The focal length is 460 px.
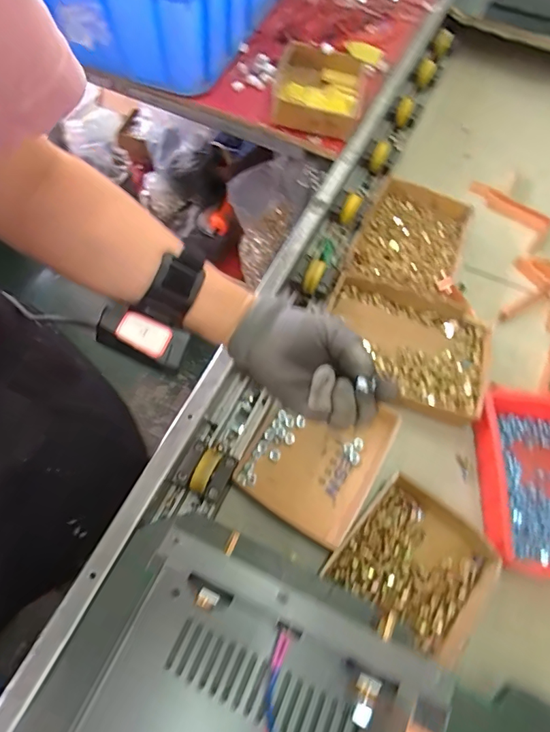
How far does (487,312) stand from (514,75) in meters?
0.644

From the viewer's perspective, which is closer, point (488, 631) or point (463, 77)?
point (488, 631)

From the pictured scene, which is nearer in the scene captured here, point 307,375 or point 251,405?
point 307,375

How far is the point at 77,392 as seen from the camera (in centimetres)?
47.1

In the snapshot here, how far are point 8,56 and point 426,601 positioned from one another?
0.549 metres

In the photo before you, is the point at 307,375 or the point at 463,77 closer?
the point at 307,375

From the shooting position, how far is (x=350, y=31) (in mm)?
906

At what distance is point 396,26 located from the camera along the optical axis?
92.6cm

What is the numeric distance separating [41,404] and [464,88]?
3.512ft

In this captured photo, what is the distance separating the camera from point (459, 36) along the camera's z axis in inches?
38.49

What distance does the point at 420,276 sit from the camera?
68.0 cm

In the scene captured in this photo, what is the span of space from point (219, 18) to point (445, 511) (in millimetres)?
814

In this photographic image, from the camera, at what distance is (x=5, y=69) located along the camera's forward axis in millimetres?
189

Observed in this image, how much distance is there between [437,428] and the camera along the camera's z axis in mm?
601

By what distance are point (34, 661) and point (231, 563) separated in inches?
7.49

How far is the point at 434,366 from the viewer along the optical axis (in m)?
0.609

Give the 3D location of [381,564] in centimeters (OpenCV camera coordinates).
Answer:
(11.2, 21.0, 49.7)

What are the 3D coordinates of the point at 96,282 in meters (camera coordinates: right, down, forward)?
(-0.136, -0.064, 0.346)

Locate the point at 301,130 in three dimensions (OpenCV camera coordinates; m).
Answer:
(0.042, -0.382, 0.736)

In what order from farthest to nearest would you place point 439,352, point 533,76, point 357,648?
point 533,76, point 439,352, point 357,648

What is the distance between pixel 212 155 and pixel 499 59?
660mm

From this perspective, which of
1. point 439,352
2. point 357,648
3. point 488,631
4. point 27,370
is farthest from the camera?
point 439,352

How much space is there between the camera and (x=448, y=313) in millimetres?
629
